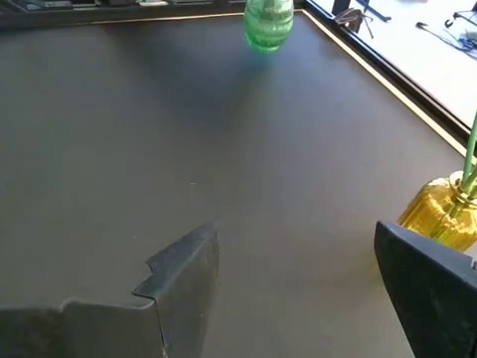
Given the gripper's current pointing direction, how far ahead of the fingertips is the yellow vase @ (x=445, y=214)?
14.1 centimetres
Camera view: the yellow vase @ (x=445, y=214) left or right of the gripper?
right
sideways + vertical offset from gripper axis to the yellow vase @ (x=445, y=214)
12.7 centimetres right and 6.3 centimetres down
